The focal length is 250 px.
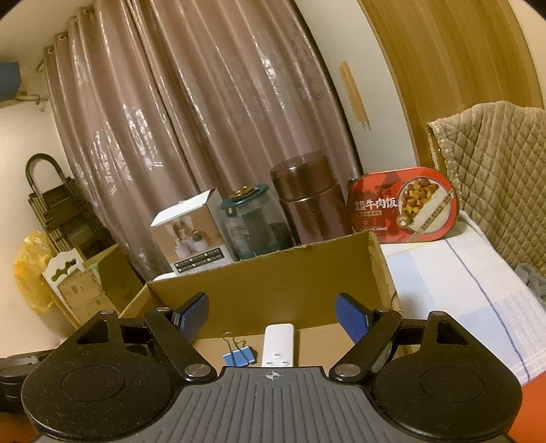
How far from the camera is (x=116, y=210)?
1574 mm

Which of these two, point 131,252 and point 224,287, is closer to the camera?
point 224,287

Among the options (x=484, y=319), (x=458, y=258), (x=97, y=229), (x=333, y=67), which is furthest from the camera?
(x=97, y=229)

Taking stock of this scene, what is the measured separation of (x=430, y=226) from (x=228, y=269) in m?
0.336

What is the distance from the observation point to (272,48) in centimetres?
104.0

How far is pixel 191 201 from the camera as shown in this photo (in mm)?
503

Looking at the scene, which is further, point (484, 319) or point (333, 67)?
point (333, 67)

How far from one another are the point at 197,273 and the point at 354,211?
0.302 meters

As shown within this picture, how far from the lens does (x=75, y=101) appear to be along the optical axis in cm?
123.3

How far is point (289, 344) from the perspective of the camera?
1.000 ft

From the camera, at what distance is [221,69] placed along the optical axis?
44.50 inches

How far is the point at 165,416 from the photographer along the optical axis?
1.55 inches

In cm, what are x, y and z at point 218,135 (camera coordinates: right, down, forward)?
(-29.2, -54.3, 128.6)

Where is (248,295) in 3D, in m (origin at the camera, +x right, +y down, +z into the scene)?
(-0.031, 0.077, 0.328)

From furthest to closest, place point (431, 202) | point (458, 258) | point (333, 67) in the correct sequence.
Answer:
point (333, 67), point (431, 202), point (458, 258)

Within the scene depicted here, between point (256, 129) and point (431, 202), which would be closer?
point (431, 202)

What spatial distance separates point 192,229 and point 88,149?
63.04 inches

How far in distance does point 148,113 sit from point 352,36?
124.3 centimetres

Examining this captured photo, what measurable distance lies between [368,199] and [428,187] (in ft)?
0.374

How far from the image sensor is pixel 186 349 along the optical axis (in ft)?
0.216

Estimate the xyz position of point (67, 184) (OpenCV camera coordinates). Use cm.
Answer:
(-158.9, -40.0, 148.2)

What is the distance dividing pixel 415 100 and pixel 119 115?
161.8 cm

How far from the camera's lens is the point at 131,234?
1640mm
